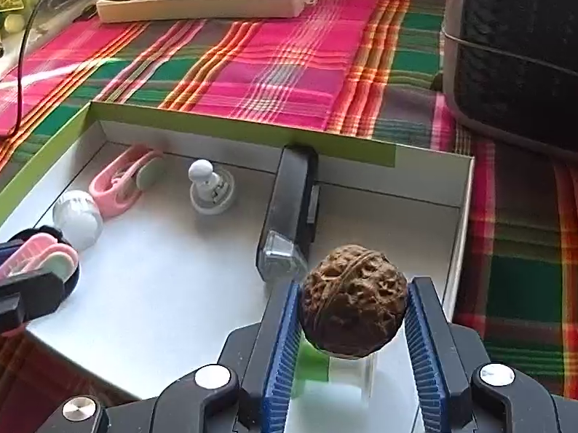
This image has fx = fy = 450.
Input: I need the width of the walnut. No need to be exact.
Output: About 1 in, judging by the image.
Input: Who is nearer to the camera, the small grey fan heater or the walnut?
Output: That's the walnut.
